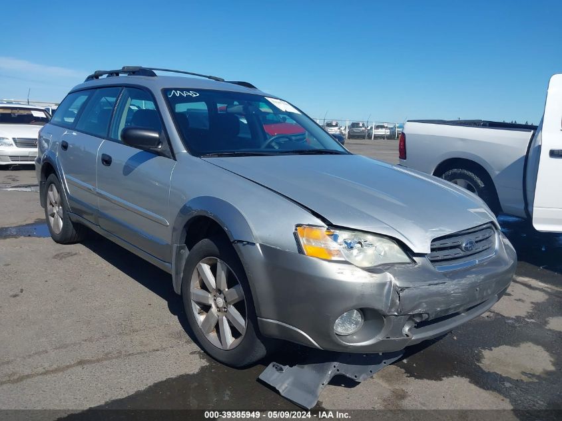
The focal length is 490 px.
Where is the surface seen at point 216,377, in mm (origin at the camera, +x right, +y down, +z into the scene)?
(-371, 954, 2816)

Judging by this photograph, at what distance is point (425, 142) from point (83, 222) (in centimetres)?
435

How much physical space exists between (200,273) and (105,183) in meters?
1.48

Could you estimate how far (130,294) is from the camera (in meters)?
3.99

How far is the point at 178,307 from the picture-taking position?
378cm

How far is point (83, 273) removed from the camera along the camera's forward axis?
445 centimetres

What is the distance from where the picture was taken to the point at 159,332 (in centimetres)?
337

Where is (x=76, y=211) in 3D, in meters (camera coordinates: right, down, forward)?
(-1.95, 0.01, 4.70)

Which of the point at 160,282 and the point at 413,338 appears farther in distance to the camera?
the point at 160,282

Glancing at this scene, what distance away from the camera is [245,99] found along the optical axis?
4109mm

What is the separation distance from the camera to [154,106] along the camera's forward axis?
3.66 metres

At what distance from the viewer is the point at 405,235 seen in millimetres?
2471

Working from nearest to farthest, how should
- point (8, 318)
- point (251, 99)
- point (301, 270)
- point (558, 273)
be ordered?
point (301, 270) < point (8, 318) < point (251, 99) < point (558, 273)

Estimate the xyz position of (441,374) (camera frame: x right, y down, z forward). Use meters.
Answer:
(0.96, 0.98, 2.95)

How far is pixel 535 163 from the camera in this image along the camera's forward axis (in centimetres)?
479

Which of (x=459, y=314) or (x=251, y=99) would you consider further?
(x=251, y=99)

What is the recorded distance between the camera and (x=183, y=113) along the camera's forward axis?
141 inches

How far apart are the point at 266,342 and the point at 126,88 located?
260 centimetres

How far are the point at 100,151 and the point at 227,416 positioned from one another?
2.55 metres

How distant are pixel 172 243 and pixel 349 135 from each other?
34383mm

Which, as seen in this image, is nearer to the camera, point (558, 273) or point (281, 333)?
point (281, 333)

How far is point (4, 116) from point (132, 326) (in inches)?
417

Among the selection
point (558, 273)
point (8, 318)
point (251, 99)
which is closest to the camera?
point (8, 318)
